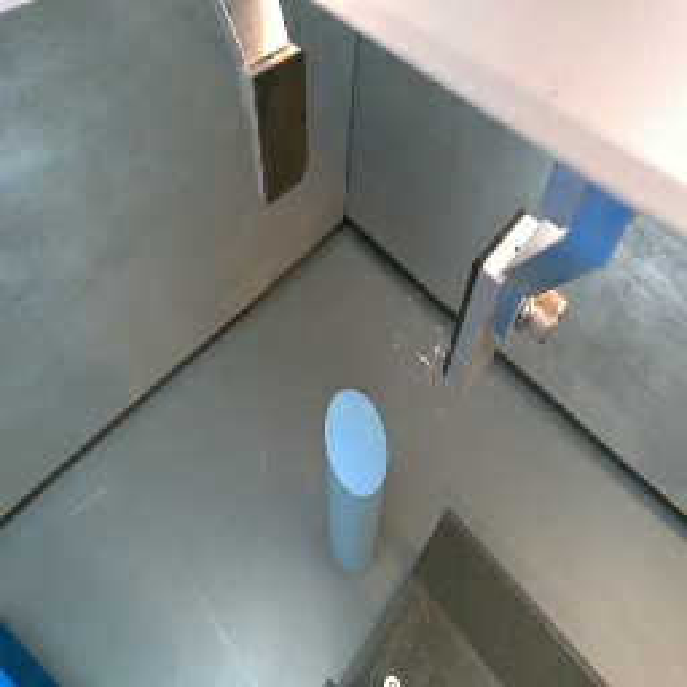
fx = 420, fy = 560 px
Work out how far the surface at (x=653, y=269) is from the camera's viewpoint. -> 0.281 metres.
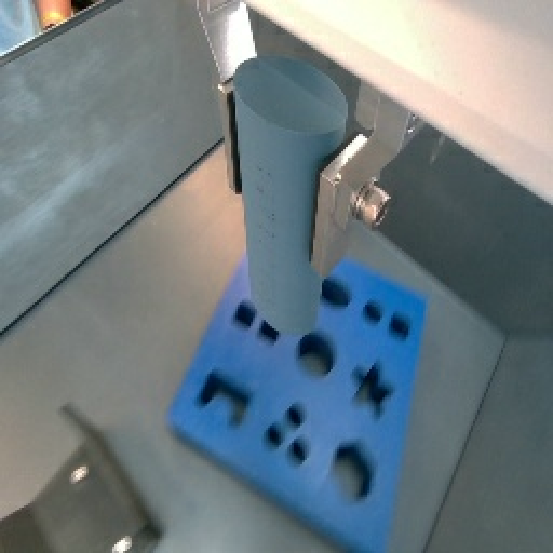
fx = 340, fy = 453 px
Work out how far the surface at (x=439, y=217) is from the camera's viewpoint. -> 0.450 metres.
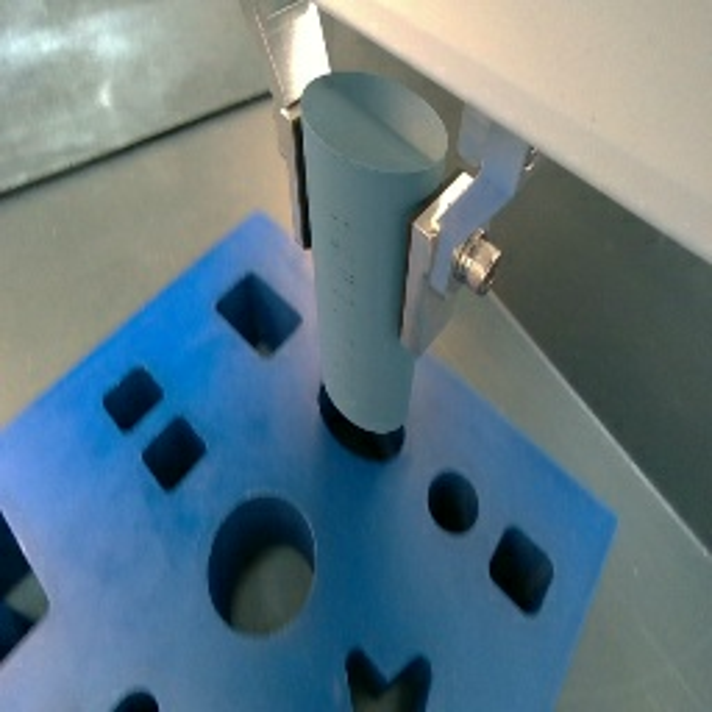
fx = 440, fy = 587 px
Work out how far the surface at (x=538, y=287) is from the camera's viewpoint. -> 0.285 metres.
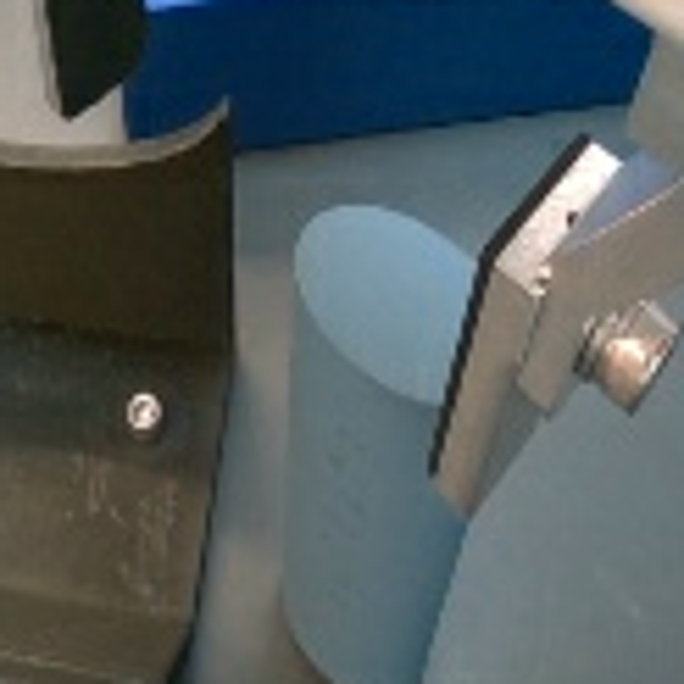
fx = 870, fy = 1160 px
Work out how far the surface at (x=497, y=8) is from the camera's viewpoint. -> 0.305 metres.
